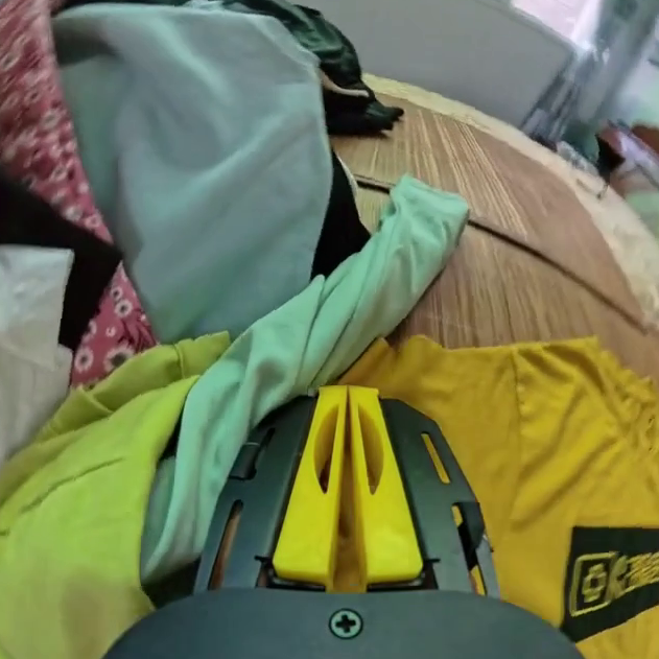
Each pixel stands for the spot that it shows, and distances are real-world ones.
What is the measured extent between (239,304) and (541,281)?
478 millimetres

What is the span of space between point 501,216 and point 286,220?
0.473 metres

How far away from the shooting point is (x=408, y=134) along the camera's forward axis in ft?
2.194

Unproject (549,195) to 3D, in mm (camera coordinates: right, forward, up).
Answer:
(659, 723, 456)

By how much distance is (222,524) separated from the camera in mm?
62

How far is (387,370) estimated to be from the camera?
0.250 m

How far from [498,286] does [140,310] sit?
427 millimetres

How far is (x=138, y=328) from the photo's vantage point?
0.182 metres

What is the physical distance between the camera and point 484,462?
0.234 metres

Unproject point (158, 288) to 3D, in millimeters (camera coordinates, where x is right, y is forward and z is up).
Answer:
(-124, 198, 34)

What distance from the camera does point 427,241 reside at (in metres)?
0.304

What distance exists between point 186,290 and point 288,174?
13.6 centimetres

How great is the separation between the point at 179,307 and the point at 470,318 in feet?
1.025

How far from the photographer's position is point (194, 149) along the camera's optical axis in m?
0.215

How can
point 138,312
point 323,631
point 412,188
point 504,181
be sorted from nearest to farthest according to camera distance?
point 323,631 < point 138,312 < point 412,188 < point 504,181

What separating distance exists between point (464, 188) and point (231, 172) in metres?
0.498

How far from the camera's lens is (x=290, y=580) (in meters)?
0.051

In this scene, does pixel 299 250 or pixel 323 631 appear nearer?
pixel 323 631

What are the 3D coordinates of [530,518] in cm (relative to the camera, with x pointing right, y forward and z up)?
(20.1, 20.7, -17.7)

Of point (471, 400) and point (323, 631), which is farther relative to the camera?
point (471, 400)

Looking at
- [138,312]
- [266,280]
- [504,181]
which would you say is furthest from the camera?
[504,181]

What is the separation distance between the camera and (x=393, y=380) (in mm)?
245

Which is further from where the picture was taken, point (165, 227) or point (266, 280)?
point (266, 280)
